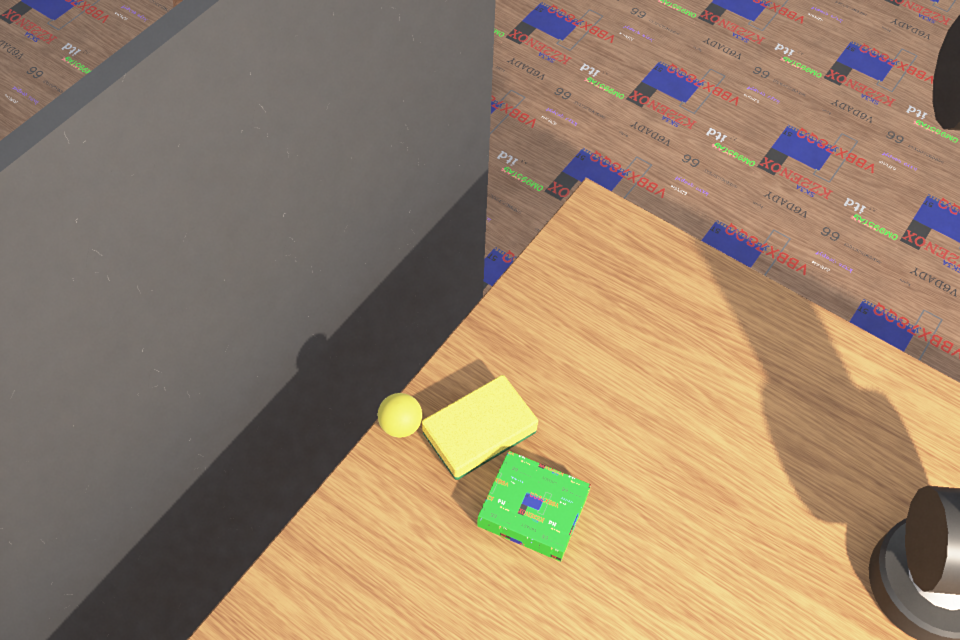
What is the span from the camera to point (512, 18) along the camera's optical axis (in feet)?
7.218

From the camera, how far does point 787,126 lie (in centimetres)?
205.1

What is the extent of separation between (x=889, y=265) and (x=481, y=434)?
1.191 metres

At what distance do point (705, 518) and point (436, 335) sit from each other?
604 millimetres

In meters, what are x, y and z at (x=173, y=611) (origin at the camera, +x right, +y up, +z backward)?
(-0.360, -0.342, -1.200)

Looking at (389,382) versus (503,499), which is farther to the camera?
(389,382)

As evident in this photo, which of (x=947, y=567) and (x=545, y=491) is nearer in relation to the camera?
(x=947, y=567)

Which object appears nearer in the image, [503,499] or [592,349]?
[503,499]

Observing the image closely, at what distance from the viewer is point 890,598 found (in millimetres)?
894

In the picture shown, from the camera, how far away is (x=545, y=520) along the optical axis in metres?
0.927

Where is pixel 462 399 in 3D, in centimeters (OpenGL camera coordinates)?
(-1.7, -7.7, -99.3)

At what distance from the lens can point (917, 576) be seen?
33.44 inches

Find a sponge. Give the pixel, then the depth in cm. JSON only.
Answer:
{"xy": [479, 427], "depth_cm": 97.7}

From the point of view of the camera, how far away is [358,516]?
3.134ft

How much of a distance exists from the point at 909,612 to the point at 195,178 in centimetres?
70.2

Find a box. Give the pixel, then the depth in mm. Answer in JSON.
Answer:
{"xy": [533, 505], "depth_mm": 935}

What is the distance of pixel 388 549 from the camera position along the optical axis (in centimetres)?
93.9

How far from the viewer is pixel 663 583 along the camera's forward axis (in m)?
0.928

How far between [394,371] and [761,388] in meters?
0.546
